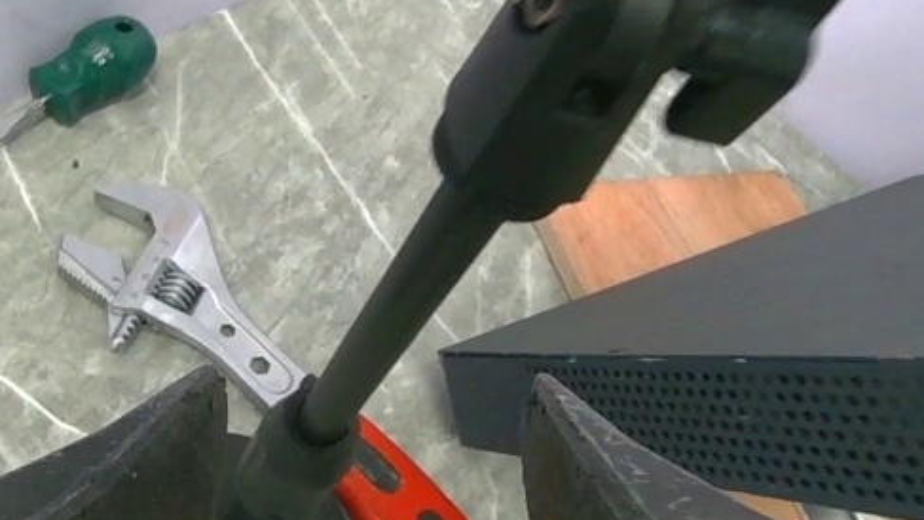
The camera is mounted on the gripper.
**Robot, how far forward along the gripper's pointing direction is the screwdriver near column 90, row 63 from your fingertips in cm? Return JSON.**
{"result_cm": 23.4}

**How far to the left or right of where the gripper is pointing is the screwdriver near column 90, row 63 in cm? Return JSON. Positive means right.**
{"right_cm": -14.1}

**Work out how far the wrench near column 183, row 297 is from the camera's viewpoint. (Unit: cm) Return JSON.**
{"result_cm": 34.5}

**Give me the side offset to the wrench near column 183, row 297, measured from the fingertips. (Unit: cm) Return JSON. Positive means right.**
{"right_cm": -9.0}

